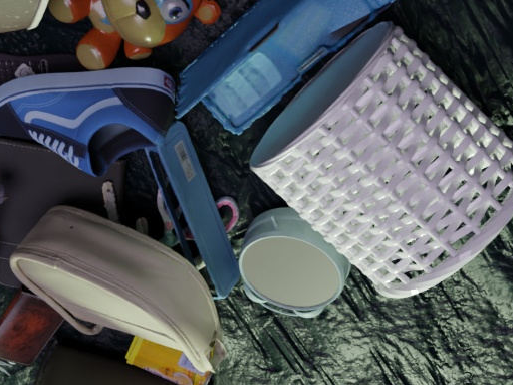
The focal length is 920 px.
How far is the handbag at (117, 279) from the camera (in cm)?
105.2
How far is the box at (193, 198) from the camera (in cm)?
102.8
